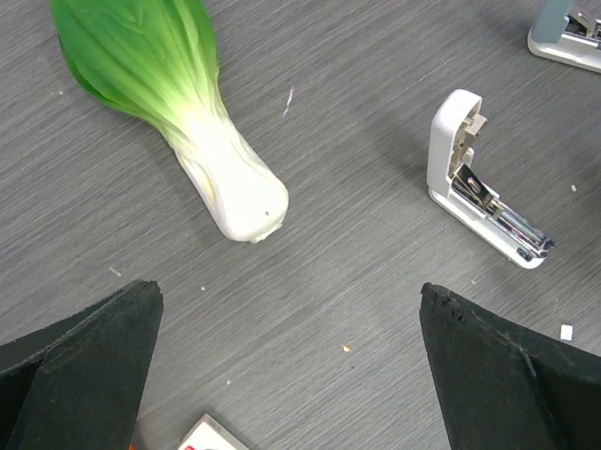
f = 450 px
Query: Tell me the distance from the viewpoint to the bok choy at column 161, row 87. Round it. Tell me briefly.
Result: About 0.29 metres from the camera.
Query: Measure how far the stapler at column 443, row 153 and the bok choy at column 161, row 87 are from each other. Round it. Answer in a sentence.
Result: The distance is about 0.18 metres.
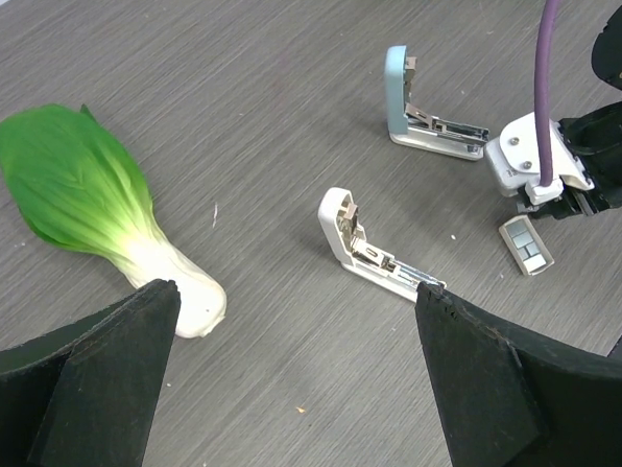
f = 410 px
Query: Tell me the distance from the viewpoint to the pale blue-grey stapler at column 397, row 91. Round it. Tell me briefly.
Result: About 0.36 metres from the camera.
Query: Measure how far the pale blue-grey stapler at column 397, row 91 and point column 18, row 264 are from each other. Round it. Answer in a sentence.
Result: The distance is about 0.37 metres.
